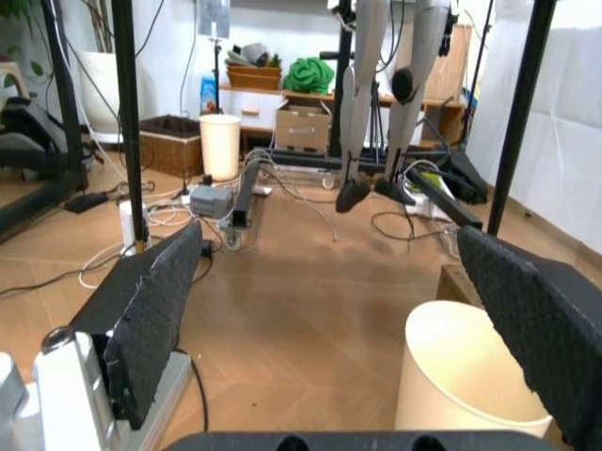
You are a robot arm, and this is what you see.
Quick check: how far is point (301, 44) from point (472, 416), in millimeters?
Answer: ~2399 millimeters
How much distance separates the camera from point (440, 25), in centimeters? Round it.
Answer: Maybe 104 centimeters.
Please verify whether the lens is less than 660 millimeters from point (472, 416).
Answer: yes
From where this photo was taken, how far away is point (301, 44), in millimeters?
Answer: Somewhere near 2429 millimeters.
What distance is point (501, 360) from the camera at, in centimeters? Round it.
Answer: The depth is 56 centimeters.
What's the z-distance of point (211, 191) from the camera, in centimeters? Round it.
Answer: About 151 centimeters.
